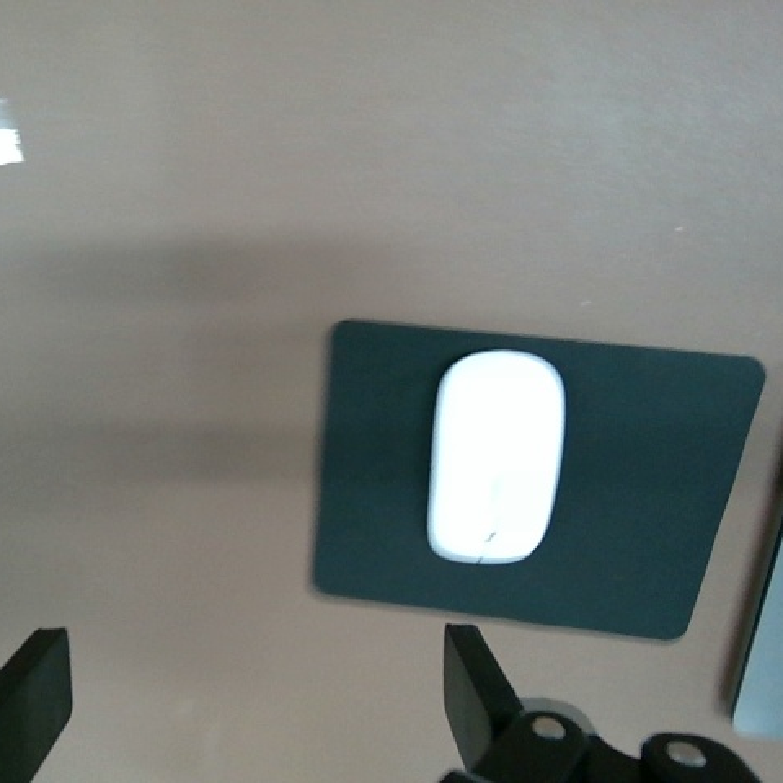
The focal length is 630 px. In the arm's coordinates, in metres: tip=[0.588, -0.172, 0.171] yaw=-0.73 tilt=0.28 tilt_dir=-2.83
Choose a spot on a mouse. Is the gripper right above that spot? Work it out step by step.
Mouse: pixel (499, 415)
Going straight down, the gripper lands at: (328, 408)
Error right in the image ≈ 0.083 m
Error up in the image ≈ 0.007 m
Image right, in the arm's axes = (cos(yaw), sin(yaw)) = (cos(-0.73), sin(-0.73)) = (0.745, -0.667)
Image up, in the arm's axes = (-sin(yaw), cos(yaw)) = (0.667, 0.745)
Move = error right × image right + error up × image up = 0.083 × (0.745, -0.667) + 0.007 × (0.667, 0.745) = (0.067, -0.050) m
New position = tip + move = (0.588, -0.172) + (0.067, -0.050) = (0.655, -0.222) m
Distance to move = √(0.067² + (-0.050)²) = 0.084 m
Lined up (within 0.02 m)? 0.084 ≥ 0.02, so no
